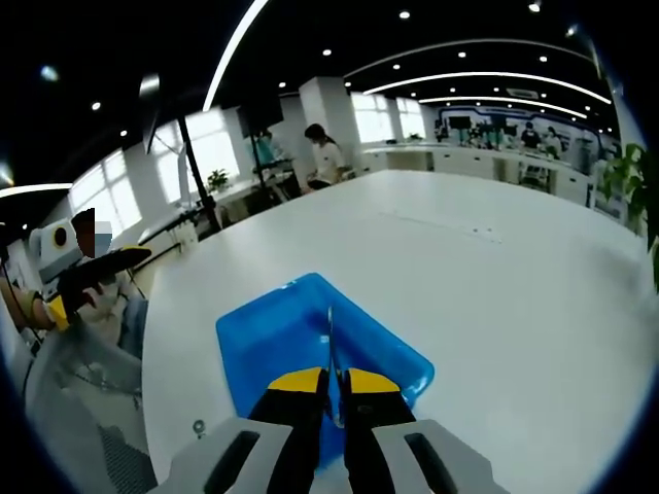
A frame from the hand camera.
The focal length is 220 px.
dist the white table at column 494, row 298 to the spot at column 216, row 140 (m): 4.445
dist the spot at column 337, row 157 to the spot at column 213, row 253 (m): 2.160
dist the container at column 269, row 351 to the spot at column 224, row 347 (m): 0.057
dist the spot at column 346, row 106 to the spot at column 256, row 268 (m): 4.138
